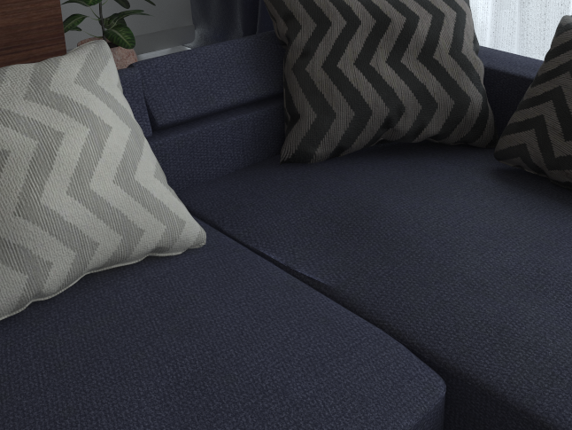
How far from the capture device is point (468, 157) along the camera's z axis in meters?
1.99

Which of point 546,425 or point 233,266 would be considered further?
point 233,266

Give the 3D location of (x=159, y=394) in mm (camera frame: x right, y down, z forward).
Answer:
(-190, 269, 1244)

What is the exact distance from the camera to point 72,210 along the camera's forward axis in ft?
4.73

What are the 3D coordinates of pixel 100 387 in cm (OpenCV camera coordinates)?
(-28, 26, 126)

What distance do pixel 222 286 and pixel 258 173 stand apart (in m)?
0.52

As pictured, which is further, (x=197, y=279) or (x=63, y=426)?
(x=197, y=279)

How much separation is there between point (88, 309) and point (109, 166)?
27cm

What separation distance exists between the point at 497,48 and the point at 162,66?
56.2 inches

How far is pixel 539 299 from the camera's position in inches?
55.3

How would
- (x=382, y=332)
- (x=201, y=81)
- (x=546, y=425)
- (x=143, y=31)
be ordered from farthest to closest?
(x=143, y=31), (x=201, y=81), (x=382, y=332), (x=546, y=425)

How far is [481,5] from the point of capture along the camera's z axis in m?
2.80

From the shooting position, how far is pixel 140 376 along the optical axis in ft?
4.18

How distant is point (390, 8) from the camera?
1.94 m

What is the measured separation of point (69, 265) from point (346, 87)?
810 mm

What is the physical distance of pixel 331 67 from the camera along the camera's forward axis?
1.92 m

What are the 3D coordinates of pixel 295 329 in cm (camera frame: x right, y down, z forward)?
(2, 19, 139)

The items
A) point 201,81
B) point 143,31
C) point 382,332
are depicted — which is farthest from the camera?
point 143,31

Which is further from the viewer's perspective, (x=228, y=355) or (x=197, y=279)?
(x=197, y=279)

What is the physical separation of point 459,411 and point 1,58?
1886 mm

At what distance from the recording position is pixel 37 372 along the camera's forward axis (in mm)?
1290

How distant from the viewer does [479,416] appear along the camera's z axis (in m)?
1.29

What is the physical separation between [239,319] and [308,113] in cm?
69
